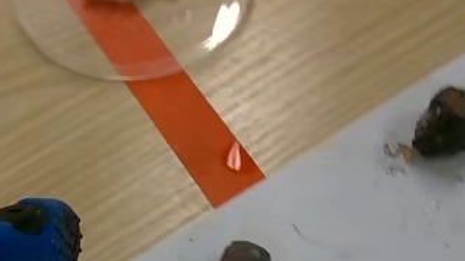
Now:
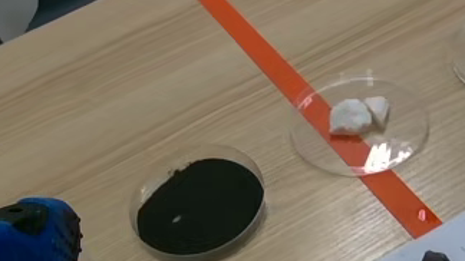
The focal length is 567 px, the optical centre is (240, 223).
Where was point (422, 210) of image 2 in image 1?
[233, 149]
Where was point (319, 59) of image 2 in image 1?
out of view
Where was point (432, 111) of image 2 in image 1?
out of view
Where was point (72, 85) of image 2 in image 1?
out of view
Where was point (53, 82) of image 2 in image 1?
out of view
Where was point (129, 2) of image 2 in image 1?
out of view
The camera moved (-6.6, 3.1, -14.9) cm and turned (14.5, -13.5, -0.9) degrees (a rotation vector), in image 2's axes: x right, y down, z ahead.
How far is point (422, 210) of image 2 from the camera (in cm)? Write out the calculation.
Match in image 1: (233, 149)
Lens distortion: small
Without the rotation = (233, 149) rotated by (-14.5, 13.5, 0.9) degrees = (369, 295)
Parallax in y = 295 - 210 = 85 px
Pixels from centre = 295 - 223 = 72 px
Depth = (focal length * move down - pixels from centre * move ahead) / parallax = (567 * 3.1 - 72 * (-14.9)) / 85 = (1757.7 - (-1072.8)) / 85 = 2830.5 / 85 = 33.3 cm
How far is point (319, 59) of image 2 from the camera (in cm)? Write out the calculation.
Match in image 1: out of view, so can't triangulate
Depth ~ 42.8 cm
